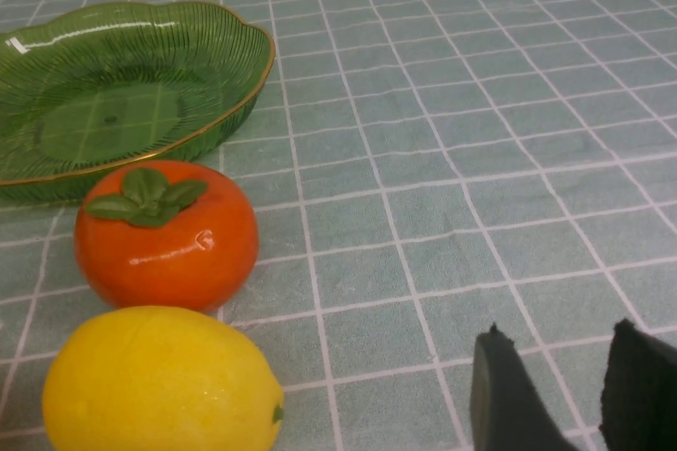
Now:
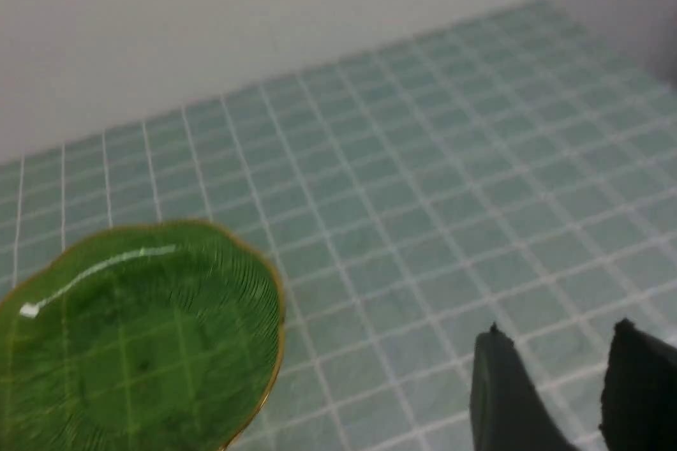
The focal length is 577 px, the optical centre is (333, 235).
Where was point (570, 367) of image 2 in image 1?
[577, 157]
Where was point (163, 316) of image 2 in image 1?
[143, 91]
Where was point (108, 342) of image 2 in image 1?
[80, 103]
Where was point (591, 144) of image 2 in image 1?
[634, 17]
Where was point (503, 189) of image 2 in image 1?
[532, 39]
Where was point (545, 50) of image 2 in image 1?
out of view
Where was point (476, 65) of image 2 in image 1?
out of view
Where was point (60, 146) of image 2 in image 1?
out of view
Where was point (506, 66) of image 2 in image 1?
out of view
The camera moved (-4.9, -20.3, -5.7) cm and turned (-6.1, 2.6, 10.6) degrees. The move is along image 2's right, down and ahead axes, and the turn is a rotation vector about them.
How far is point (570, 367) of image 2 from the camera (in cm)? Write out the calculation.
Match in image 1: (577, 157)
Lens distortion: small
With the camera's turn undone = (577, 157) rotated by (6.1, -2.6, -10.6) degrees = (528, 54)
Shift in y = 54 - 367 = -313 px
Pixels from centre = 54 - 235 = -181 px
Depth = (focal length * move down - pixels from centre * move ahead) / shift = (577 * (-20.3) - (-181) * (-5.7)) / (-313) = (-11713.1 - 1031.7) / (-313) = -12744.8 / (-313) = 40.7 cm
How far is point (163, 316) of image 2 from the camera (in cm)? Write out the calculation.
Match in image 1: (143, 91)
Lens distortion: small
With the camera's turn undone = (143, 91) rotated by (6.1, -2.6, -10.6) degrees = (77, 63)
Shift in y = 63 - 316 = -253 px
Pixels from centre = 63 - 235 = -172 px
Depth = (focal length * move down - pixels from centre * move ahead) / shift = (577 * (-20.3) - (-172) * (-5.7)) / (-253) = (-11713.1 - 980.4) / (-253) = -12693.5 / (-253) = 50.2 cm
